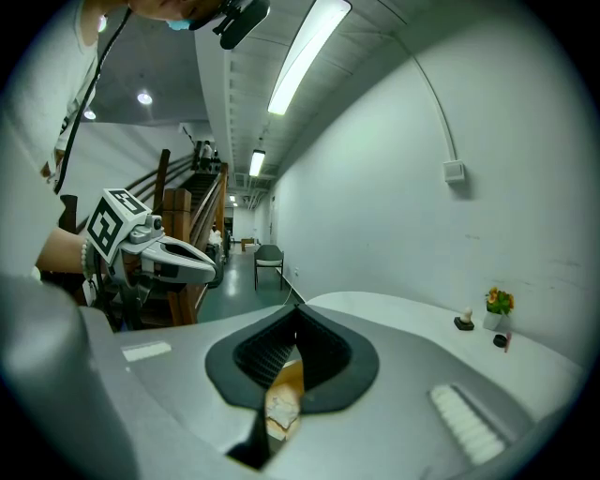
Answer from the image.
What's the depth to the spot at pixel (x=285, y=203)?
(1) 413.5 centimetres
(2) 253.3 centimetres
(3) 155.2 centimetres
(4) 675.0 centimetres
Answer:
(2) 253.3 centimetres
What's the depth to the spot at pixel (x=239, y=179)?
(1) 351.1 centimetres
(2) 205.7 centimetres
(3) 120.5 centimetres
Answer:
(1) 351.1 centimetres
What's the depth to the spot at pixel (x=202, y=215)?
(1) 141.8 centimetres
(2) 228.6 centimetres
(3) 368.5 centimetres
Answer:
(1) 141.8 centimetres
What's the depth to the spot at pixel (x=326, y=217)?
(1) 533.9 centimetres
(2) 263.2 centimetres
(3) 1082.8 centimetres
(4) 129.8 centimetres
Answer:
(4) 129.8 centimetres
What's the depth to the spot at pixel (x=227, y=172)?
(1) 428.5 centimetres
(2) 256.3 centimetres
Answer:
(2) 256.3 centimetres
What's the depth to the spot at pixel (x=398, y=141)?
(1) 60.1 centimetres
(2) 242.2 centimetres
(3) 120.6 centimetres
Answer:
(1) 60.1 centimetres
